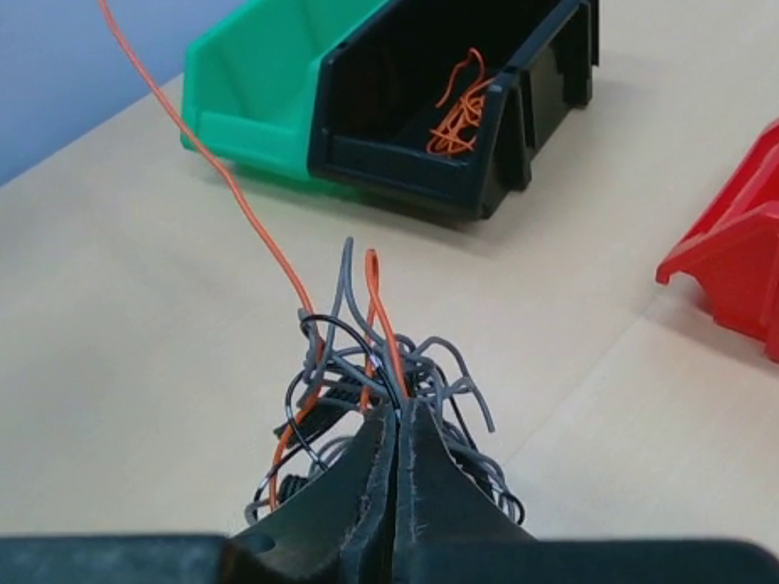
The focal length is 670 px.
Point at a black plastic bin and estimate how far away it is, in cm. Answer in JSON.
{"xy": [525, 10], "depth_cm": 42.3}
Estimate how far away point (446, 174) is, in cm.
35.1
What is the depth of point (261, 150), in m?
0.422
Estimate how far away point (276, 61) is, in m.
0.487
